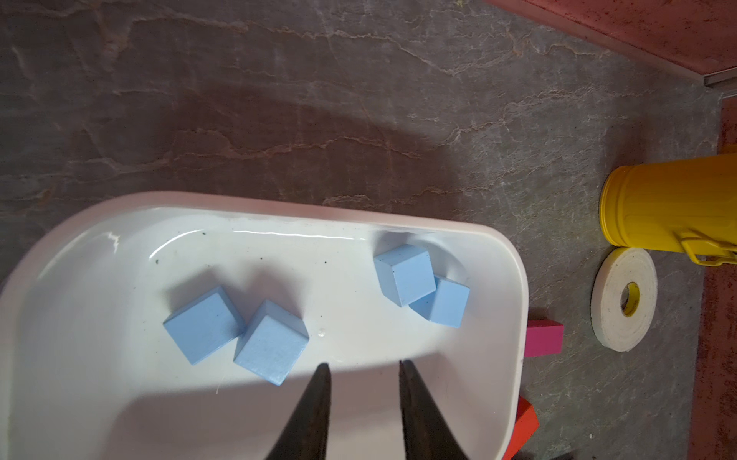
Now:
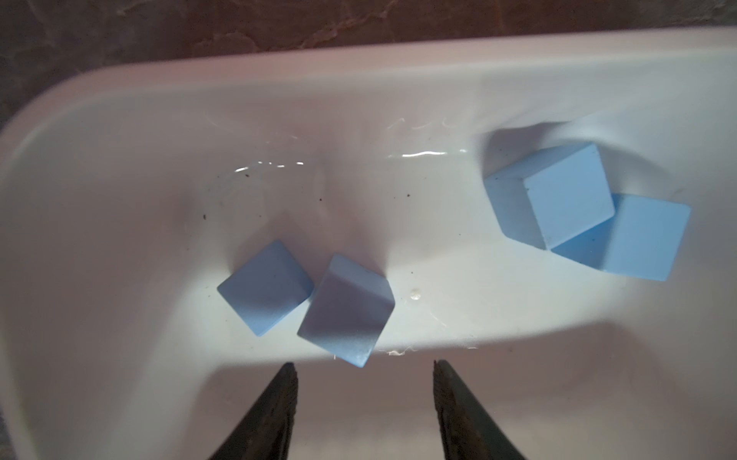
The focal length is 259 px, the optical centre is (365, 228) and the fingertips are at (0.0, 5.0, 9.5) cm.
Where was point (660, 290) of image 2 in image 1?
[460, 333]
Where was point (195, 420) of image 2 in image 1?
[110, 447]
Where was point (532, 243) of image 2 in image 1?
[395, 302]
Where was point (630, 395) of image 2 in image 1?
[444, 399]
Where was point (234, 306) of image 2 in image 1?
[175, 339]
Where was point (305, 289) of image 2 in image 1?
[240, 326]
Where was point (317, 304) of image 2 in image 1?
[252, 337]
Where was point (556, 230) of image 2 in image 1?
[407, 296]
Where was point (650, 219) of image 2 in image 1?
[452, 293]
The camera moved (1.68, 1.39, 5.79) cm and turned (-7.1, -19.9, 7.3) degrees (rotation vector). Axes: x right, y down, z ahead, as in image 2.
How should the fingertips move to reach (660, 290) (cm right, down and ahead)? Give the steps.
In image 1: (460, 333)
Lens distortion: small
Corrected for the turn = (460, 333) rotated by (7.1, 19.9, -7.3) degrees = (589, 295)
Shift in x = 589 - 660 = -71 px
Pixels from centre = 589 - 365 = 224 px
Depth = (focal length * move right - pixels from centre * move ahead) / shift = (259 * 1.68 - 224 * 5.79) / (-71) = (435.12 - 1296.96) / (-71) = -861.84 / (-71) = 12.1 cm
Right of the camera = (x - centre x) * depth / focal length = (660 - 365) * 12.1 / 259 = 13.8 cm
Down from the camera = (y - centre y) * depth / focal length = (290 - 228) * 12.1 / 259 = 2.9 cm
Offset = (right, down, depth) - fingertips = (13.8, 2.9, 12.1) - (0.0, 5.0, 9.5) = (13.8, -2.1, 2.6) cm
Is that point where the fingertips would close? no
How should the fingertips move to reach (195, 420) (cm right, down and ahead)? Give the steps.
In image 1: (110, 447)
Lens distortion: small
Corrected for the turn = (110, 447) rotated by (7.1, 19.9, -7.3) degrees = (276, 379)
Shift in x = 276 - 195 = 81 px
Pixels from centre = 276 - 365 = -89 px
Depth = (focal length * move right - pixels from centre * move ahead) / shift = (259 * 1.68 - (-89) * 5.79) / 81 = (435.12 - (-515.31)) / 81 = 950.43 / 81 = 11.7 cm
Right of the camera: about -7.7 cm
Down from the camera: about 8.2 cm
Offset = (right, down, depth) - fingertips = (-7.7, 8.2, 11.7) - (0.0, 5.0, 9.5) = (-7.7, 3.2, 2.2) cm
Is that point where the fingertips would close? no
